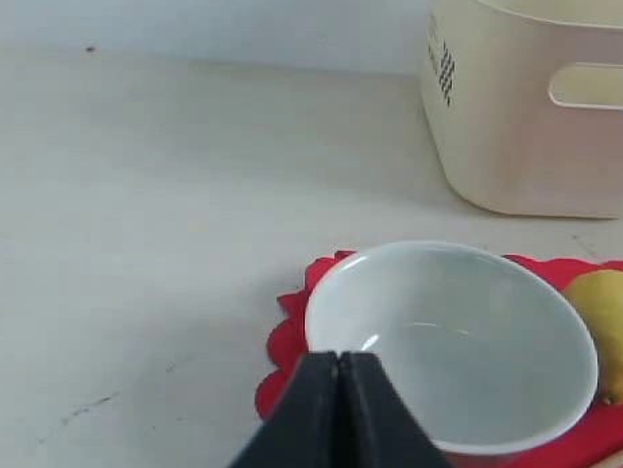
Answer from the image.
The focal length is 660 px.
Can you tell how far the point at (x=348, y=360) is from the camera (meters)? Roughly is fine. 0.11 m
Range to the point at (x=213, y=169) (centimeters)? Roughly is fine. 49 cm
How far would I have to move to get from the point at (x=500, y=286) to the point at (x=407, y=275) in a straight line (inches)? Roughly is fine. 2 in
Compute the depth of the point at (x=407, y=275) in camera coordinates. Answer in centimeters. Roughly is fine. 34 cm
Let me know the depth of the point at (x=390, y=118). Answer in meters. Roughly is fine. 0.57 m
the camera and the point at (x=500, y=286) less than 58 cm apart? Yep
